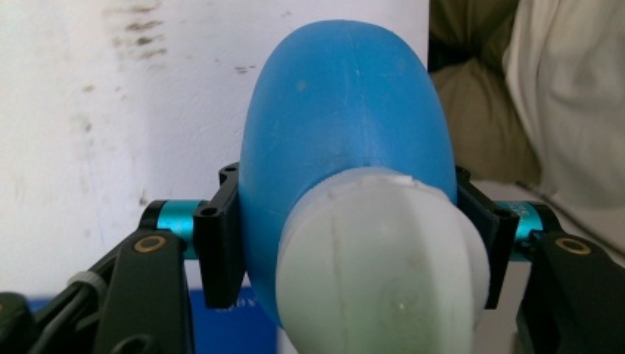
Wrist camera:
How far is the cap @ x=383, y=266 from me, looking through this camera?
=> 0.053 meters
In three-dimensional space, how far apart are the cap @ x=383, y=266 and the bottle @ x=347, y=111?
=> 0.041 meters
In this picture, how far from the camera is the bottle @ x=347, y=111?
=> 0.079 meters
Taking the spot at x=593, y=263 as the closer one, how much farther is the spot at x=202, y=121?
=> 0.208 meters
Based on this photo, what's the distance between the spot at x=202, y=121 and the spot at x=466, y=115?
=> 0.331 meters
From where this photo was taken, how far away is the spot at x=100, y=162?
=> 0.274 meters
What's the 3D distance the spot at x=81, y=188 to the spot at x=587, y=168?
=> 0.502 meters
